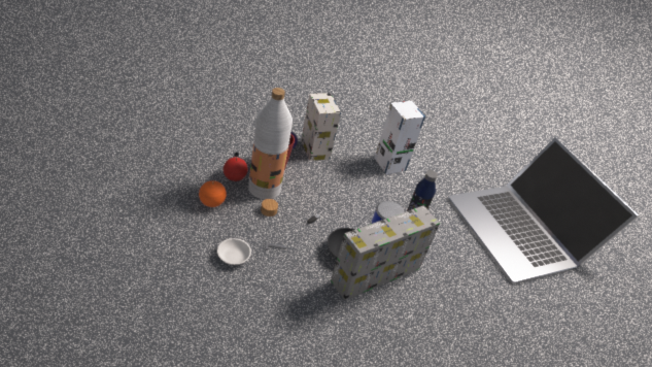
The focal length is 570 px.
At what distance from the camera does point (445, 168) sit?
5.702ft

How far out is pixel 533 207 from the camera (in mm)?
1631

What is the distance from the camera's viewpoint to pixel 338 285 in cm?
130.7

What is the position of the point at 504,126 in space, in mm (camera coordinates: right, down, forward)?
(609, -196, 1973)

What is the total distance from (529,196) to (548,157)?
0.397 feet

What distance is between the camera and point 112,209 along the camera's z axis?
137.6 centimetres

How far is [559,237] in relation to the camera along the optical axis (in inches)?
61.27

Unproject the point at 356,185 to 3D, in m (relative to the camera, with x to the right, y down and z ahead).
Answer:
(0.087, 0.004, 1.608)

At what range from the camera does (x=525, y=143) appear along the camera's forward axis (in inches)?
75.42

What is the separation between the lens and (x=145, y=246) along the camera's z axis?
1311 mm

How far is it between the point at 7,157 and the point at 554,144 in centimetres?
148.2

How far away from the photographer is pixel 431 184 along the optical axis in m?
1.449

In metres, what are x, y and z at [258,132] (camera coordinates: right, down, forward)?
(-0.165, -0.124, 1.375)

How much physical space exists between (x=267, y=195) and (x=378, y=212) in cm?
30.5

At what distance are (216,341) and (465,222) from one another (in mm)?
759

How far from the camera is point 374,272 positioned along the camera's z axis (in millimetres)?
1290
